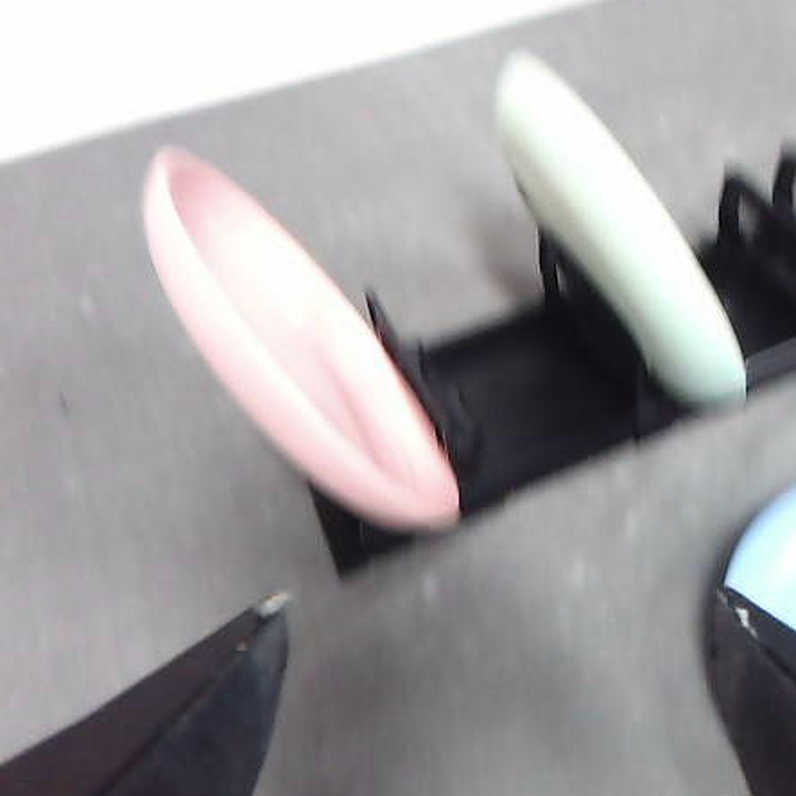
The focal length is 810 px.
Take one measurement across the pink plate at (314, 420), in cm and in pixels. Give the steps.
True span: about 18.5 cm
Edge pixels: (147, 176), (439, 526)
Span in the image = sqrt((439 - 147)^2 + (526 - 176)^2) = 456 px
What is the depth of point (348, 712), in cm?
37.3
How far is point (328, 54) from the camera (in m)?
0.721
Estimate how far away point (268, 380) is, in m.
0.288
